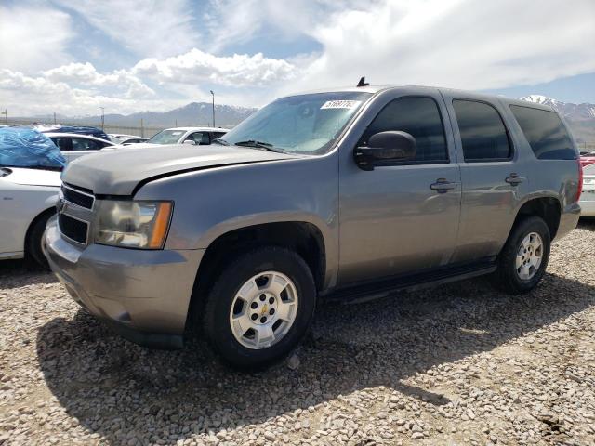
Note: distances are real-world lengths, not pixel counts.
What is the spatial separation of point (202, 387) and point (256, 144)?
5.71 feet

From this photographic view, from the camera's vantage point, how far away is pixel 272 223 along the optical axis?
2797 mm

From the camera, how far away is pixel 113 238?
95.3 inches

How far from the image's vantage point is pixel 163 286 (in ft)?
7.78

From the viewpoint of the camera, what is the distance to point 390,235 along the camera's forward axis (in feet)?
10.5

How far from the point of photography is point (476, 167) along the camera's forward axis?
146 inches

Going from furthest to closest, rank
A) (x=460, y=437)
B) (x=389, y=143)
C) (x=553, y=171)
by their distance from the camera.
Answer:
(x=553, y=171) → (x=389, y=143) → (x=460, y=437)

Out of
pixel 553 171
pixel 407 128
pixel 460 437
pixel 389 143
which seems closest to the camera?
pixel 460 437

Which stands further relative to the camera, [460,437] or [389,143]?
[389,143]

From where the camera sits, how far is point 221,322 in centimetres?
257

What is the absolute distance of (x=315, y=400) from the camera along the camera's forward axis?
8.50ft

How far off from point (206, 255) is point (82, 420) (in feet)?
3.54

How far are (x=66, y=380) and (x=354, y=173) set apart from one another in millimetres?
2215

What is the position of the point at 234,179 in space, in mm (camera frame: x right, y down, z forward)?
(-362, -249, 2549)

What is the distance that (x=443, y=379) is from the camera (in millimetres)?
2857

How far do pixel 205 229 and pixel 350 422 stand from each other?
4.30ft

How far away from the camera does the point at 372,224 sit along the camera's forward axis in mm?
3084

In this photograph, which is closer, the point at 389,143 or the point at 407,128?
the point at 389,143

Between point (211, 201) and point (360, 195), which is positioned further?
point (360, 195)

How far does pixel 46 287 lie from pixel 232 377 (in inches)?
97.4

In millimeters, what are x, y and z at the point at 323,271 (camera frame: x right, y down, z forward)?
(181, 333, 3016)

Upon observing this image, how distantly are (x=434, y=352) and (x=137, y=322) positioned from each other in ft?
6.82

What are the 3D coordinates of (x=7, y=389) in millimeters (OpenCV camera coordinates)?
(-1678, 967, 2562)
